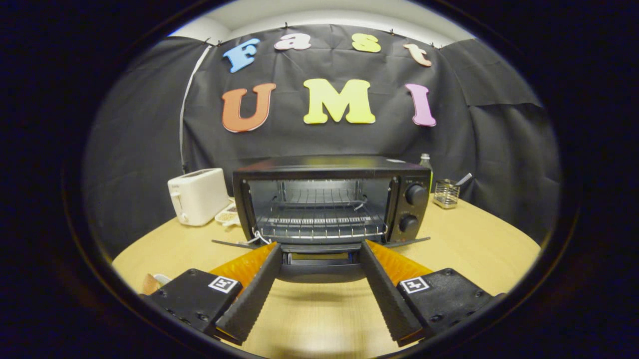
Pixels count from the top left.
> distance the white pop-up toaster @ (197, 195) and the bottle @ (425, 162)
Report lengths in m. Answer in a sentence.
The white pop-up toaster @ (197, 195) and the bottle @ (425, 162) are 0.681 meters apart.
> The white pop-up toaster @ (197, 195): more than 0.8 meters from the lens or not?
no
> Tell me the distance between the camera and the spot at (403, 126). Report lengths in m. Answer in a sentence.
The distance between the lens and the spot at (403, 126) is 0.699 meters.
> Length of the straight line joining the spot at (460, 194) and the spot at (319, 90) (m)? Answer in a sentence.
The estimated distance from the spot at (319, 90) to the spot at (460, 194) is 1.077 meters.
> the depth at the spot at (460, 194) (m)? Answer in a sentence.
From the viewpoint of this photo, the spot at (460, 194) is 0.731 meters away.
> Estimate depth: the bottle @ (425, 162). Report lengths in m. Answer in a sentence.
The bottle @ (425, 162) has a depth from the camera of 0.422 meters.
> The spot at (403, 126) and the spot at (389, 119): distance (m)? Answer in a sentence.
The direct distance between the spot at (403, 126) and the spot at (389, 119) works out to 0.080 meters.
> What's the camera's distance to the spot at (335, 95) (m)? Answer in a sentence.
The distance between the lens and the spot at (335, 95) is 0.688 meters.
